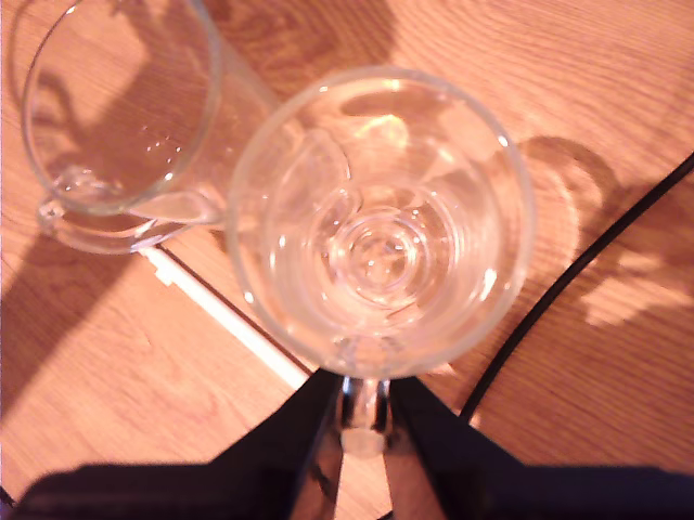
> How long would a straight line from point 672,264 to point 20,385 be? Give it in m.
I'd say 0.323 m.
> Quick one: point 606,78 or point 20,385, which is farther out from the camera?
Point 20,385, by depth.
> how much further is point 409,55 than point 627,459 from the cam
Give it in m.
Roughly 0.044 m.
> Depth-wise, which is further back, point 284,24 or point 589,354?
Point 284,24, it's more distant.
